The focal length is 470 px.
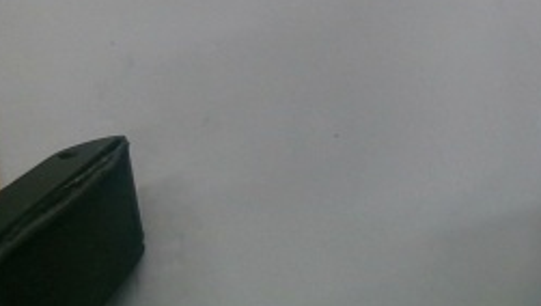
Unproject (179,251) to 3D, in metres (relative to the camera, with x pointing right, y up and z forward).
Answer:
(-0.023, -0.025, 0.124)

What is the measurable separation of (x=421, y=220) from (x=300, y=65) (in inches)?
2.20

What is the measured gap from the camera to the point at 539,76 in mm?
126

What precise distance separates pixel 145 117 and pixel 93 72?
22 millimetres

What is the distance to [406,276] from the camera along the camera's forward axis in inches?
4.49

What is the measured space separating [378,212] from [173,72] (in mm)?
71

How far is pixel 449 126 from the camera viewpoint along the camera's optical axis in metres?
0.125

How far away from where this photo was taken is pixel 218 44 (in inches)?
5.60

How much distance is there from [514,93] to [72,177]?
113mm

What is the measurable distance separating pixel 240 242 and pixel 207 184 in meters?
0.018

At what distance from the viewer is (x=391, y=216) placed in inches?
4.70

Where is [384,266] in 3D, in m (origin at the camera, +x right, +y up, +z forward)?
(0.029, -0.029, 0.116)

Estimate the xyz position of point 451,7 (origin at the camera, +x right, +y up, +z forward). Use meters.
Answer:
(0.055, 0.044, 0.137)

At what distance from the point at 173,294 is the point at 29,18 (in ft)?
0.310

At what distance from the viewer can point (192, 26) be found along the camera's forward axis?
0.145 meters

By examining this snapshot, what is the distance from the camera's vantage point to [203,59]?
0.463 feet

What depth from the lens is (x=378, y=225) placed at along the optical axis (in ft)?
0.391

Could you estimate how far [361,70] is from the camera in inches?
5.27
